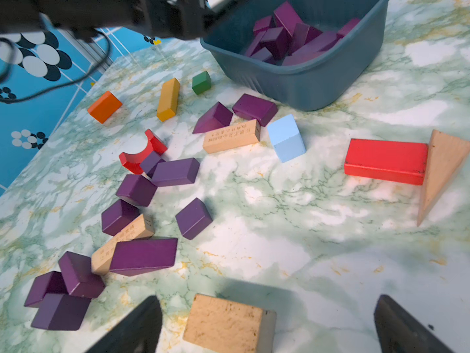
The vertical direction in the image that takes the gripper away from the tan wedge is down.
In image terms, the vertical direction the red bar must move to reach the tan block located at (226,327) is down.
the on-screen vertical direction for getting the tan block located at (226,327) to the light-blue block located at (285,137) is up
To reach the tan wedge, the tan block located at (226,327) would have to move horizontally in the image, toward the right.
